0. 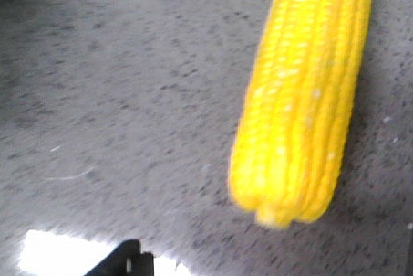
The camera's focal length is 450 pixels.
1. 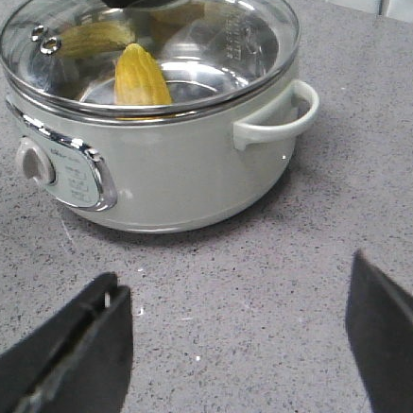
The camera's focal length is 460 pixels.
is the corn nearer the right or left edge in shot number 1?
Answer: left
